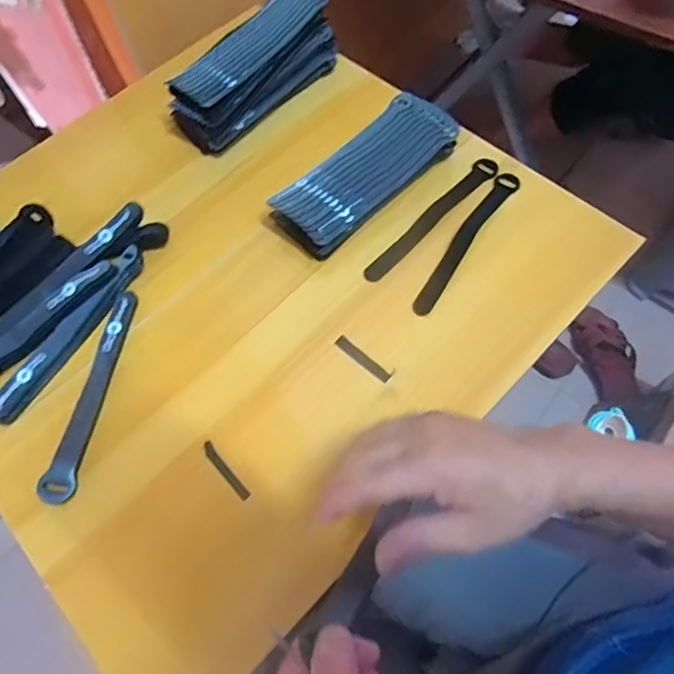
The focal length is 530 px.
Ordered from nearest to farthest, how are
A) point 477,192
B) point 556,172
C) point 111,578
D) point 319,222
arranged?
1. point 111,578
2. point 319,222
3. point 477,192
4. point 556,172

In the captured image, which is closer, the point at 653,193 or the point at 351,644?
the point at 351,644

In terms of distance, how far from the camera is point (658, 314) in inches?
40.91

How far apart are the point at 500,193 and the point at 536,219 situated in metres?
0.046

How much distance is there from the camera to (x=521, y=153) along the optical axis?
0.985m

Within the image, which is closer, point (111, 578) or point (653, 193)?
point (111, 578)

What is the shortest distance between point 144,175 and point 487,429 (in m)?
0.773

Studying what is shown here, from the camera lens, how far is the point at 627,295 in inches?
41.49

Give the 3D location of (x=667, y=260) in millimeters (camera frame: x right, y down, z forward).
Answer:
(599, -138, 953)

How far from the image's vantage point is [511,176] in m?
0.562

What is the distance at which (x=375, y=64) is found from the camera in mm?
1126

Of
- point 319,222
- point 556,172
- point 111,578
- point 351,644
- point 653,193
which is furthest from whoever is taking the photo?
point 556,172

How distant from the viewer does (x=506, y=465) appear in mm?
308

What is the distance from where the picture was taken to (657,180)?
86.0cm

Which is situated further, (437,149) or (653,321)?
(653,321)

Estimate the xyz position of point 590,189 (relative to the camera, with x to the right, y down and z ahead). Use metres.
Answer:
(0.473, -0.275, 0.982)

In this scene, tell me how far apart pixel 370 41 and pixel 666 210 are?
0.657 metres

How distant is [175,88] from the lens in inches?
22.21

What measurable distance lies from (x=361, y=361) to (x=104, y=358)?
23.6cm

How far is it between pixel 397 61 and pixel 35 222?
0.862 m

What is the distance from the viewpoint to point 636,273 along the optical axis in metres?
1.021

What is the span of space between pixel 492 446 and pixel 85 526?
0.338 m

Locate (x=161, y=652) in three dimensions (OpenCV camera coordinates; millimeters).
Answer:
(-130, 233, 389)
